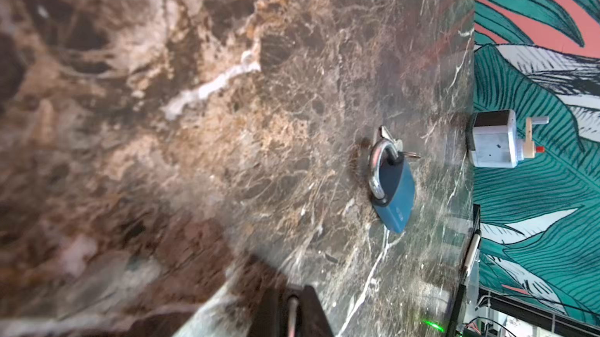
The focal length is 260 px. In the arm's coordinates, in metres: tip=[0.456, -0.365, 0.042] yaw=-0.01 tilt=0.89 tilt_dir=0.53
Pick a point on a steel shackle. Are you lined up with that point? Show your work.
Steel shackle: at (375, 180)
Going straight down, the gripper lands at: (247, 280)
Offset right in the image ≈ 0.096 m
Offset up in the image ≈ 0.029 m
Image right, in the arm's axes = (cos(yaw), sin(yaw)) = (cos(-0.01), sin(-0.01)) = (1.000, -0.010)
Image up, in the arm's axes = (-sin(yaw), cos(yaw)) = (0.010, 1.000)
Move = offset right × image right + offset up × image up = 0.096 × (1.000, -0.010) + 0.029 × (0.010, 1.000) = (0.096, 0.028) m
Target = tip + move = (0.456, -0.365) + (0.096, 0.028) = (0.552, -0.337) m
Length of the move = √(0.096² + 0.028²) = 0.100 m
Lined up (within 0.02 m)? 0.100 ≥ 0.02, so no
